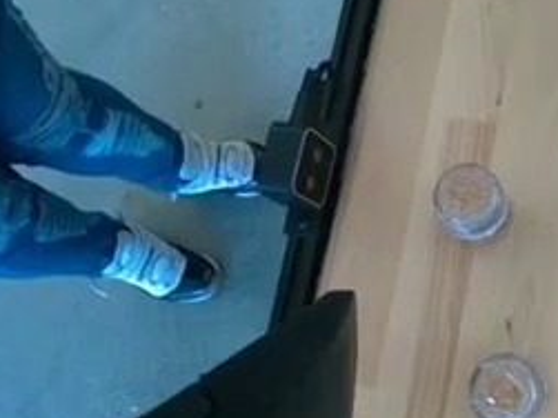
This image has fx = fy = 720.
Query: Please tell me the depth of the spot at pixel (154, 356) as seen from the camera.
A. 2.4m
B. 4.0m
C. 1.5m
D. 6.5m
Result: C
Query: Please tell me the depth of the spot at pixel (339, 41) as seen from the camera.
A. 2.2m
B. 0.2m
C. 0.5m
D. 1.1m
Result: C
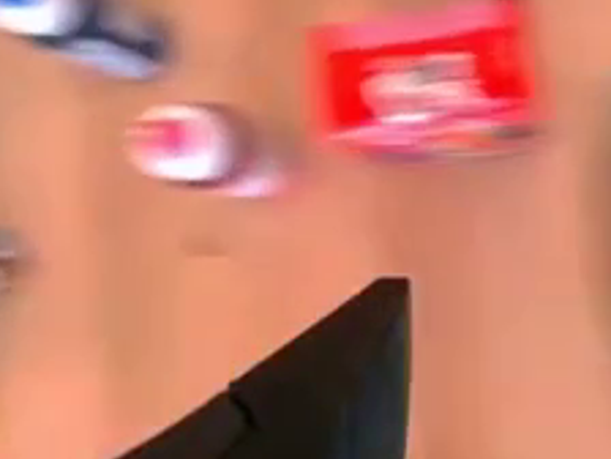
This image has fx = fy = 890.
Query: Please tell me the depth of the spot at pixel (271, 323) as seen from the camera.
A. 0.2m
B. 0.4m
Result: B
Query: Please tell me the depth of the spot at pixel (505, 312) as seen from the camera.
A. 0.7m
B. 0.4m
C. 1.1m
D. 1.9m
Result: B
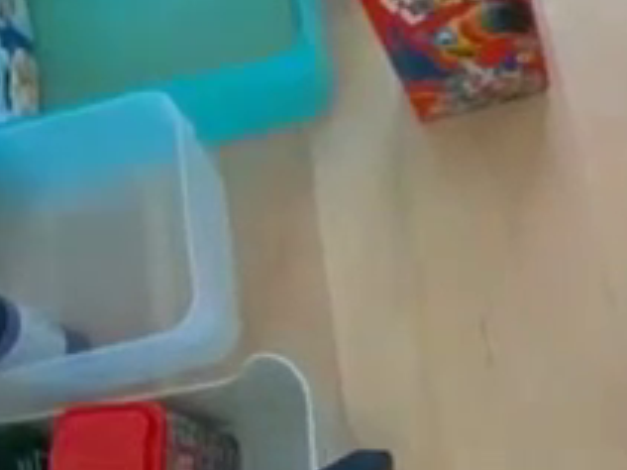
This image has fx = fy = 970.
Query: Please tell me the depth of the spot at pixel (583, 105) as seen from the camera.
A. 0.5m
B. 0.3m
Result: A
Query: Please tell me the depth of the spot at pixel (465, 188) as seen from the camera.
A. 0.8m
B. 0.5m
Result: B
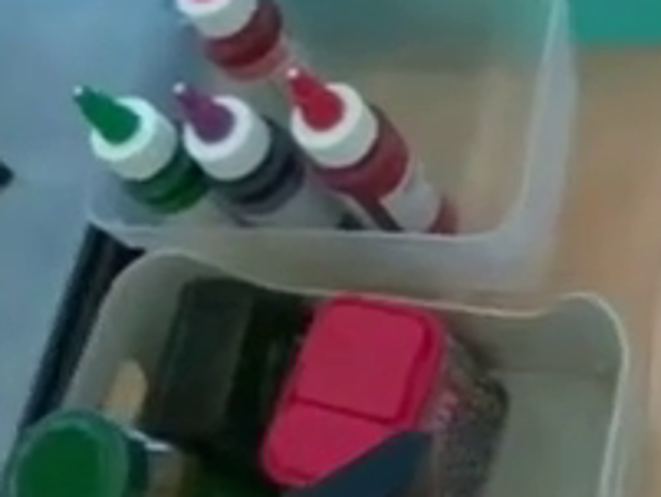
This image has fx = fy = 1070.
Query: Please tell me the depth of the spot at pixel (600, 172) as seen from the camera.
A. 0.2m
B. 0.9m
C. 0.1m
D. 0.4m
Result: D
Query: Please tell me the depth of the spot at pixel (616, 495) as seen from the camera.
A. 0.2m
B. 0.3m
Result: B
